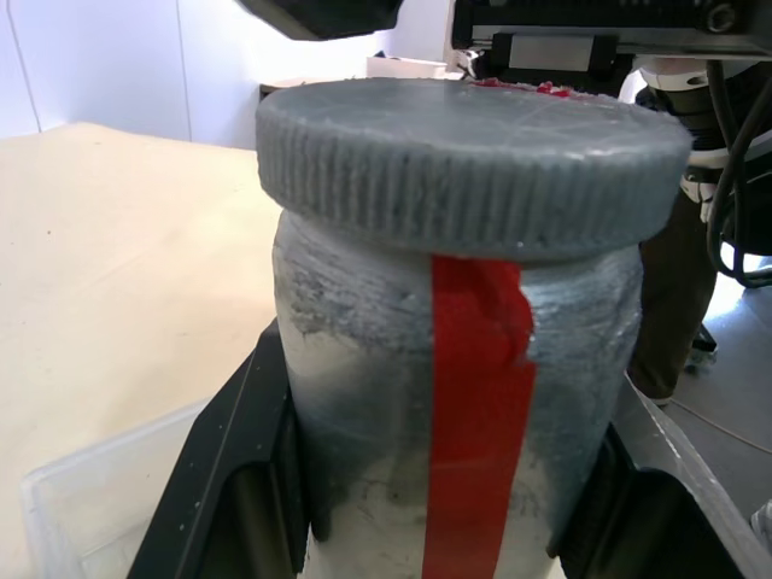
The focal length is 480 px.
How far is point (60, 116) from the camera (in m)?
0.703
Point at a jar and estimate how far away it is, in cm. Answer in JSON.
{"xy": [398, 399], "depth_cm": 5.6}
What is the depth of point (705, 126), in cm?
25.0
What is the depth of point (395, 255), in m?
0.054
